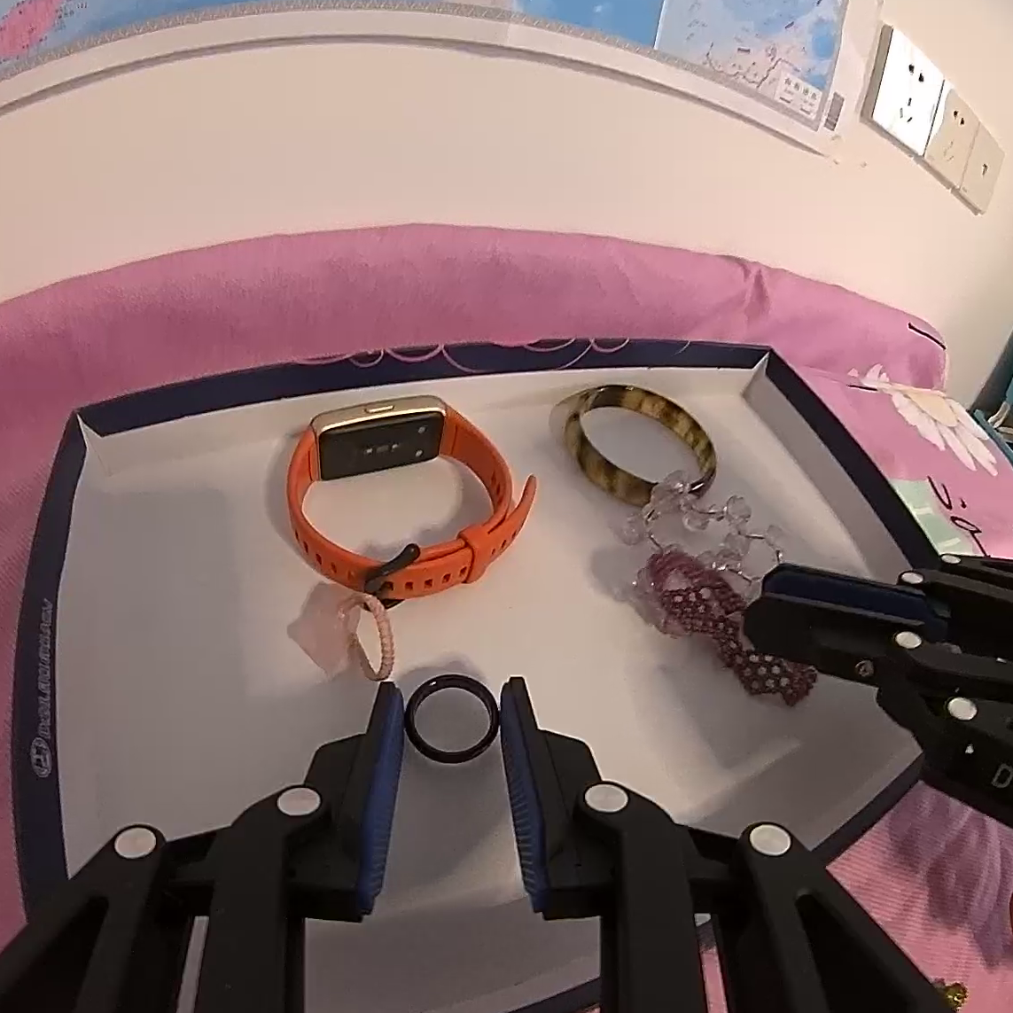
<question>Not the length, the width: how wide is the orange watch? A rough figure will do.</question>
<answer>3 inches</answer>
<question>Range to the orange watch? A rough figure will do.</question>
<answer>6 inches</answer>
